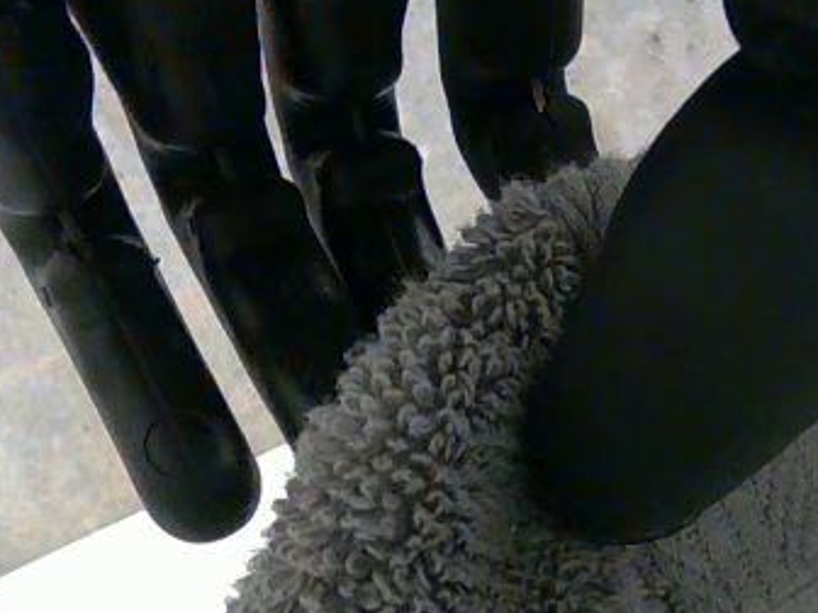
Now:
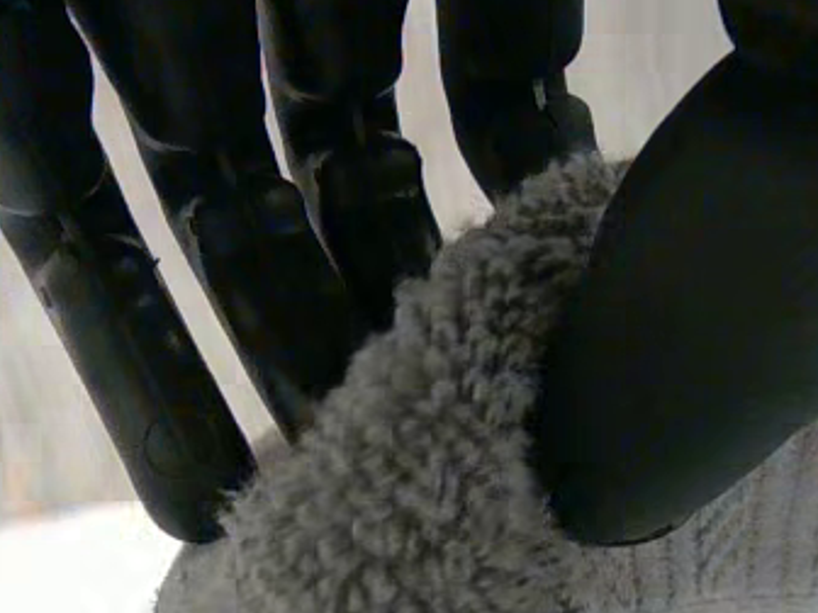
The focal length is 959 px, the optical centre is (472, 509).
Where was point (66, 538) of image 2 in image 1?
[27, 592]
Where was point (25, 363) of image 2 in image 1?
out of view
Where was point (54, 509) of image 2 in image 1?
[11, 569]
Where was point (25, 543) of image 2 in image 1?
out of view
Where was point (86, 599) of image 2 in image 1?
out of view
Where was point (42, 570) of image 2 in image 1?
out of view
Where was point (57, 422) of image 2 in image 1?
out of view
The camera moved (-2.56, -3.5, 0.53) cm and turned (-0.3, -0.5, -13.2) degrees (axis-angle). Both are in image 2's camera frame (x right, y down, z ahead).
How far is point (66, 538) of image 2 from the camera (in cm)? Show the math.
In image 1: (27, 592)
Lens distortion: small
Without the rotation = (27, 592) rotated by (0.3, 0.5, 13.2) degrees = (31, 484)
Disparity in y = 484 − 538 = -54 px
Pixels from centre = 484 − 509 = -25 px
Depth = (focal length × move down − pixels from centre × move ahead) ÷ disparity = (959 × (-3.5) − (-25) × 0.53) ÷ (-54) = (-3356.5 − (-13.25)) ÷ (-54) = -3343.25 ÷ (-54) = 61.9 cm
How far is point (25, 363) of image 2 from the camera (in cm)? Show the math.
In image 1: out of view, so can't triangulate
Depth by eye ≈ 61.7 cm
